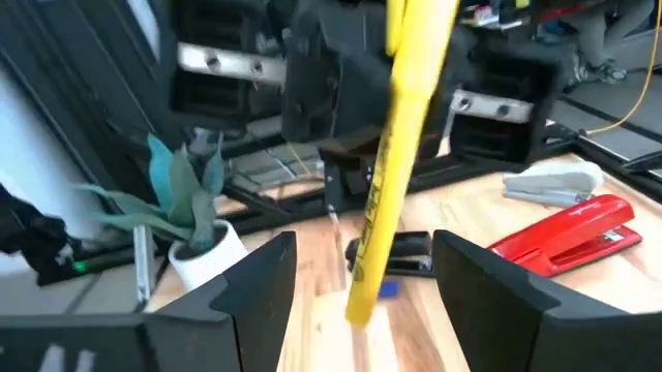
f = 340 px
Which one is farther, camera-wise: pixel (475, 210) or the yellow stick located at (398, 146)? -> pixel (475, 210)
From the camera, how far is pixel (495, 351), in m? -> about 0.072 meters
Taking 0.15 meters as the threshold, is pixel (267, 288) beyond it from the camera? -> no
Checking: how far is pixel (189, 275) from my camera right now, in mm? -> about 457 millimeters
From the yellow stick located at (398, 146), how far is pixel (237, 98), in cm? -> about 8.8 centimeters
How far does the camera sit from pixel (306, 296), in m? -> about 0.437 meters
